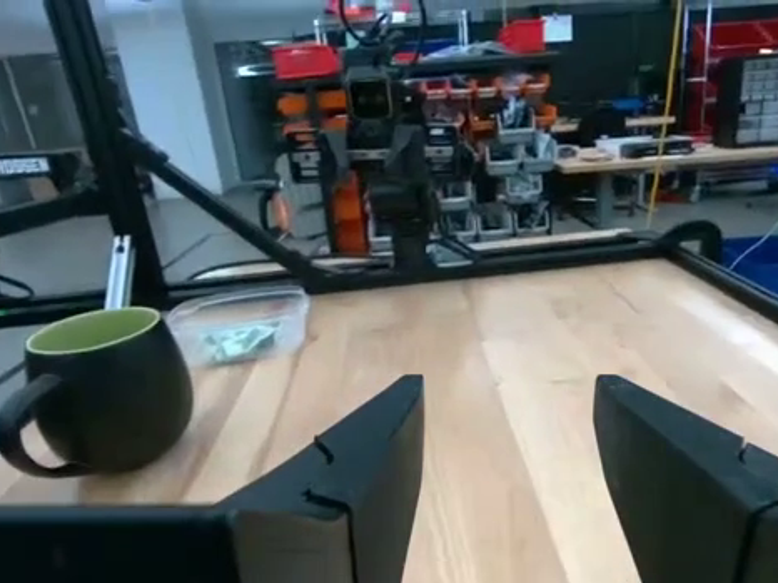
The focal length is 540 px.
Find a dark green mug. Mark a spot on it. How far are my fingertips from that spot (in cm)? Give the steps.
Where the fingertips would meet: pixel (507, 394), depth: about 10.9 cm
Dark green mug: pixel (106, 398), depth: about 31.7 cm
Forward = object depth - fingertip depth = 31.7 - 10.9 = 20.8 cm
Right of the fingertips: about -21.7 cm
Down from the fingertips: about 3.8 cm
Total distance = sqrt(forward^2 + right^2 + down^2) = sqrt(20.8^2 + (-21.7)^2 + 3.8^2) = 30.3 cm
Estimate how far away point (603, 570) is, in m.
0.26
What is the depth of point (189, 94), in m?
4.30
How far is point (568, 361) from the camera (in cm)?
42.2
